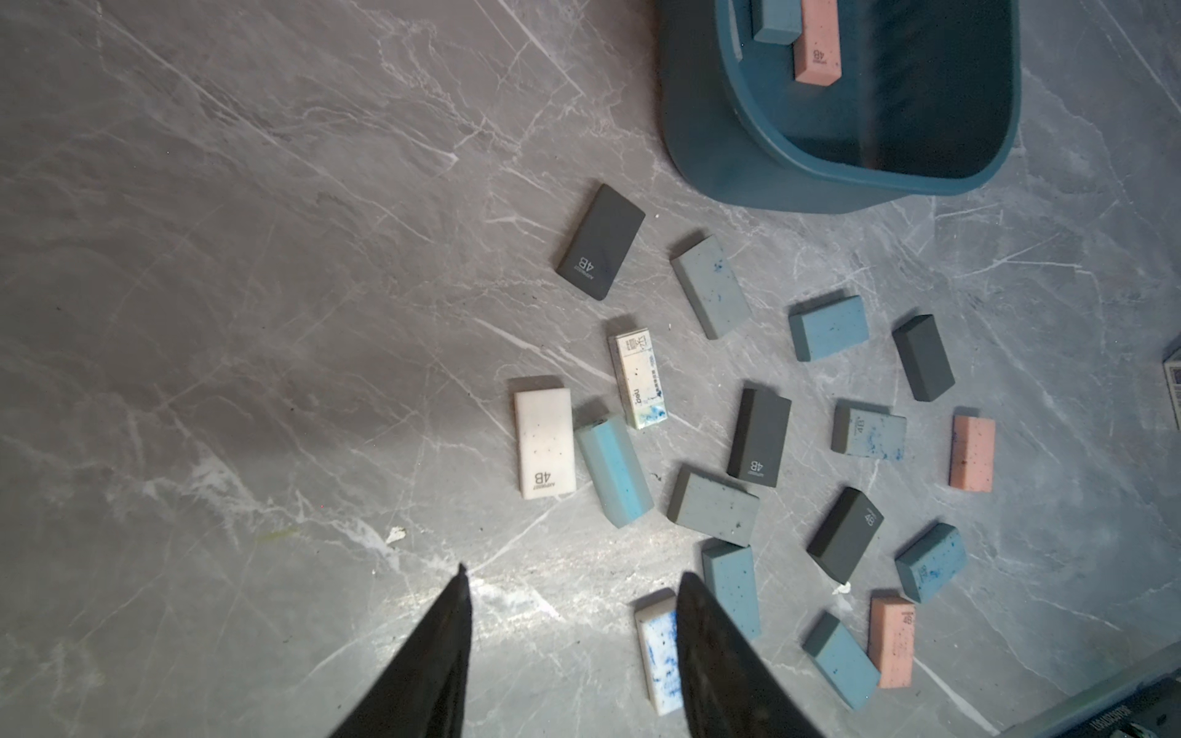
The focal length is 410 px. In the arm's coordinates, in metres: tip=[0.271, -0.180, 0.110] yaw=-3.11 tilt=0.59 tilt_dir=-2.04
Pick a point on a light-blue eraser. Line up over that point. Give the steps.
Light-blue eraser: at (613, 476)
Going straight down, the gripper lands at: (512, 491)
Offset right in the picture ≈ 0.043 m
Offset up in the picture ≈ 0.007 m
Picture right, in the arm's axes = (cos(yaw), sin(yaw)) = (cos(-3.11), sin(-3.11)) = (-1.000, -0.032)
Picture up, in the arm's axes = (-sin(yaw), cos(yaw)) = (0.032, -1.000)
Move = offset right × picture right + offset up × picture up = 0.043 × (-1.000, -0.032) + 0.007 × (0.032, -1.000) = (-0.043, -0.008) m
Target = tip + move = (0.271, -0.180) + (-0.043, -0.008) = (0.228, -0.188) m
Length of the move = √((-0.043)² + (-0.008)²) = 0.044 m
Already lined up (within 0.02 m)? 0.044 ≥ 0.02, so no
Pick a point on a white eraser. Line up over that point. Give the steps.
White eraser: at (544, 444)
Going straight down, the gripper lands at: (512, 491)
Offset right in the picture ≈ 0.013 m
Offset up in the picture ≈ 0.021 m
Picture right, in the arm's axes = (cos(yaw), sin(yaw)) = (cos(-3.11), sin(-3.11)) = (-1.000, -0.032)
Picture up, in the arm's axes = (-sin(yaw), cos(yaw)) = (0.032, -1.000)
Move = offset right × picture right + offset up × picture up = 0.013 × (-1.000, -0.032) + 0.021 × (0.032, -1.000) = (-0.012, -0.021) m
Target = tip + move = (0.271, -0.180) + (-0.012, -0.021) = (0.259, -0.201) m
Length of the move = √((-0.012)² + (-0.021)²) = 0.024 m
Already lined up (within 0.02 m)? 0.024 ≥ 0.02, so no
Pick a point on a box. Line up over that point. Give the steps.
Box: at (767, 172)
Going straight down, the gripper lands at: (512, 491)
Offset right in the picture ≈ 0.094 m
Offset up in the picture ≈ 0.126 m
Picture right, in the arm's axes = (cos(yaw), sin(yaw)) = (cos(-3.11), sin(-3.11)) = (-1.000, -0.032)
Picture up, in the arm's axes = (-sin(yaw), cos(yaw)) = (0.032, -1.000)
Move = offset right × picture right + offset up × picture up = 0.094 × (-1.000, -0.032) + 0.126 × (0.032, -1.000) = (-0.090, -0.129) m
Target = tip + move = (0.271, -0.180) + (-0.090, -0.129) = (0.181, -0.309) m
Length of the move = √((-0.090)² + (-0.129)²) = 0.157 m
Already lined up (within 0.02 m)? 0.157 ≥ 0.02, so no
